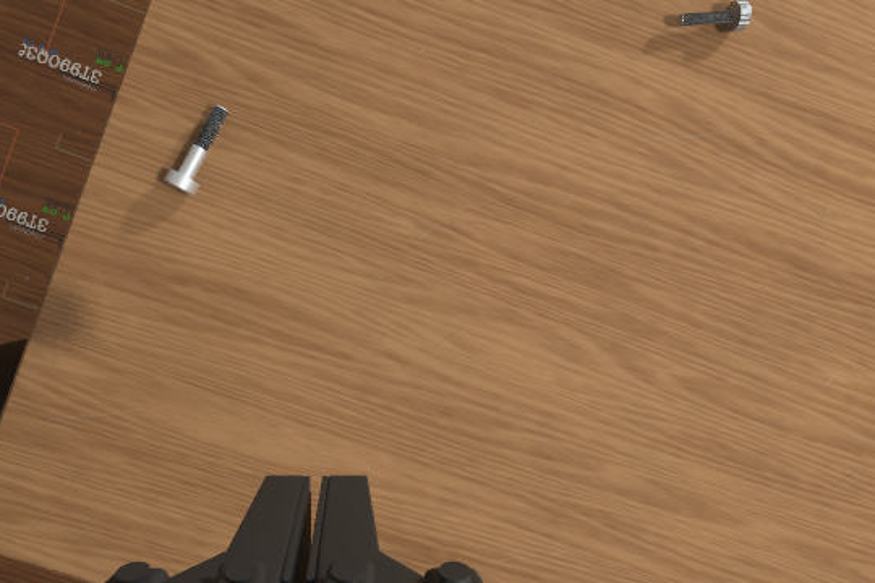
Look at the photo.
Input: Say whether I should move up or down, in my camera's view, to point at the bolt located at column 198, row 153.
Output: up
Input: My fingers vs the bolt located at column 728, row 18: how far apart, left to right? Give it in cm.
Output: 19.0 centimeters to the right
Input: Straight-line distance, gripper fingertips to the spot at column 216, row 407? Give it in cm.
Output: roughly 19.4 centimeters
